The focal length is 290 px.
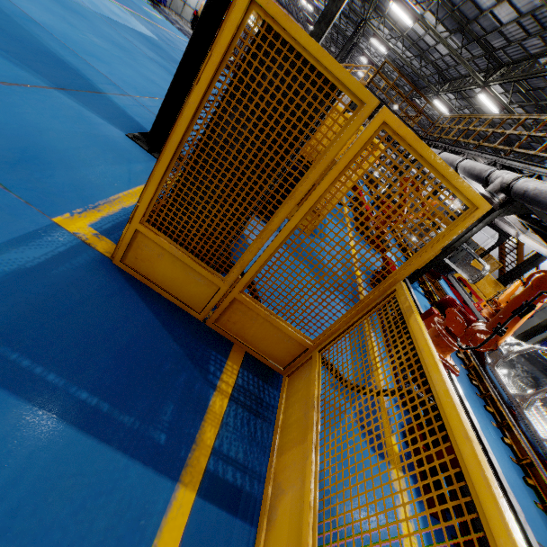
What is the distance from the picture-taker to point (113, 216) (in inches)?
119

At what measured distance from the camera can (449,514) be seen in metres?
3.04

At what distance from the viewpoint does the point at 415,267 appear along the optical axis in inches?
84.7

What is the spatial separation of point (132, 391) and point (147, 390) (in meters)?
0.10

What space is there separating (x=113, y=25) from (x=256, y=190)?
34.9ft

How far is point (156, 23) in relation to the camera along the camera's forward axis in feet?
47.2

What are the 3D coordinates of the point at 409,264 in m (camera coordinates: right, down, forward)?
(1.02, -0.06, 2.16)

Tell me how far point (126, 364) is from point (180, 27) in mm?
25008

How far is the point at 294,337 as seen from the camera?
105 inches

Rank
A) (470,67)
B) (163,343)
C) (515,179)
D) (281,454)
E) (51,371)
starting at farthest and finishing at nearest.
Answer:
(470,67)
(515,179)
(163,343)
(281,454)
(51,371)

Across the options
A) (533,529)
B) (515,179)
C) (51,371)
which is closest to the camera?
(51,371)

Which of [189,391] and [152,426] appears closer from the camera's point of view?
[152,426]

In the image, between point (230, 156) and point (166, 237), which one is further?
point (166, 237)

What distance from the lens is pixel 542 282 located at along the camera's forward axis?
4001 mm

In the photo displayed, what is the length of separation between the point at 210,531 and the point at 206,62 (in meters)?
2.81

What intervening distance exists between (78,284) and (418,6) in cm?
2301

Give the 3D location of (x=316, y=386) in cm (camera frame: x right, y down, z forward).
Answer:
(34, 91, 232)

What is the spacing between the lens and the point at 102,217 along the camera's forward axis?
9.51 ft

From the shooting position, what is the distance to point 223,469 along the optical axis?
77.9 inches

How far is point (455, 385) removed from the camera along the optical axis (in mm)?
4565

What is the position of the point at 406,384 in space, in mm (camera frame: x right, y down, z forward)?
(2024, 1694, 4412)

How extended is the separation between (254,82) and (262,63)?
4.4 inches
